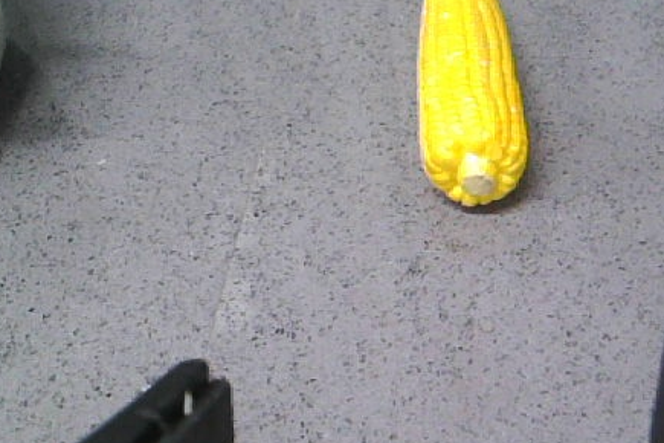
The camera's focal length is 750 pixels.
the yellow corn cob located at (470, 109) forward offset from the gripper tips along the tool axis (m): 0.233
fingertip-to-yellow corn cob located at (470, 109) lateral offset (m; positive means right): 0.016
